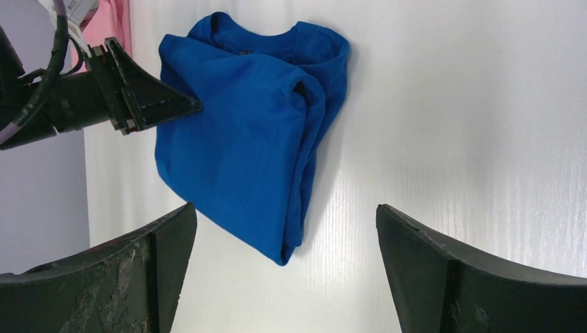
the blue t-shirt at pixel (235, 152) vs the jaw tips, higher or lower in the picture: higher
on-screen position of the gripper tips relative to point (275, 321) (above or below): above
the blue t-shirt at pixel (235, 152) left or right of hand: left
